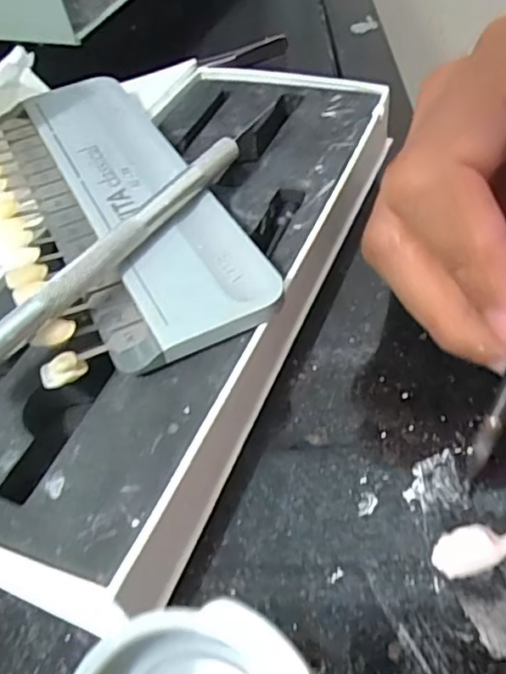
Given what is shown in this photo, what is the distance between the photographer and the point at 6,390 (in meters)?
0.150

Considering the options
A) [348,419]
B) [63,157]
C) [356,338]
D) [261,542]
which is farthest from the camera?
[63,157]

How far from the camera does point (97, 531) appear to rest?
0.122 metres

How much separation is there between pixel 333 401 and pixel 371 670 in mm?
70

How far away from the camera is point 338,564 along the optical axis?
136mm

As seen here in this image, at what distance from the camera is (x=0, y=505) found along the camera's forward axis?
0.127 metres

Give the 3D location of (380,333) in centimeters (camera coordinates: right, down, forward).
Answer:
(3.9, -0.1, 18.3)

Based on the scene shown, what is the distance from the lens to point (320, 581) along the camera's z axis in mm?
133

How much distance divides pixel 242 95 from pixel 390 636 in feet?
0.675

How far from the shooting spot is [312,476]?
152 millimetres

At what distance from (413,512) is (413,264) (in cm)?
6.1

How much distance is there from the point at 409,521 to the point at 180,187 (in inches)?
4.50

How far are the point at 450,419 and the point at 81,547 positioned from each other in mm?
101

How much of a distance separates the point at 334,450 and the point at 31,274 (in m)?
0.096

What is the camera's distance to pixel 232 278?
16.1 cm

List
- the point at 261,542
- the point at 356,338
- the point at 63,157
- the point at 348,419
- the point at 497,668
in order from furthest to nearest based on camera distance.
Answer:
the point at 63,157
the point at 356,338
the point at 348,419
the point at 261,542
the point at 497,668

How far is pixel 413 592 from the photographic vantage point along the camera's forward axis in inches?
5.14

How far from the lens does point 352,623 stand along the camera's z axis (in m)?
0.127

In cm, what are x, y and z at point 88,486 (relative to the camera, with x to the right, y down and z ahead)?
(-3.7, 3.4, 12.9)

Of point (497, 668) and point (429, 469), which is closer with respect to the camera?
point (497, 668)

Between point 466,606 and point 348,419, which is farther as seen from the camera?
point 348,419

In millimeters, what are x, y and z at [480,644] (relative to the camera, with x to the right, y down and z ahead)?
(48, 65, 122)

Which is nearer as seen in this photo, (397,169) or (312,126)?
(397,169)
